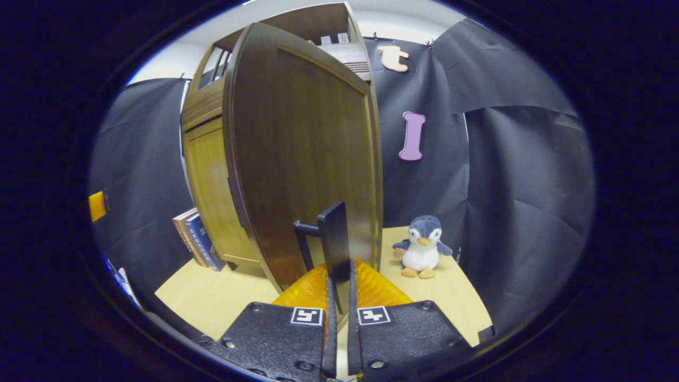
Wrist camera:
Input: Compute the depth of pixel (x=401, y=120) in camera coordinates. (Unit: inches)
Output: 31.1 in
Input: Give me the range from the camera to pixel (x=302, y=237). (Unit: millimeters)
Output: 151 mm
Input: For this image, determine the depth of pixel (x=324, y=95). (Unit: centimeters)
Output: 16.7 cm
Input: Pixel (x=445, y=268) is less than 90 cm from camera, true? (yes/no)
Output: yes
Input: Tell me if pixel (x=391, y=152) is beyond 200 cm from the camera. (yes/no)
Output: no
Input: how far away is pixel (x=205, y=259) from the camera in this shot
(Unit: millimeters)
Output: 486 mm
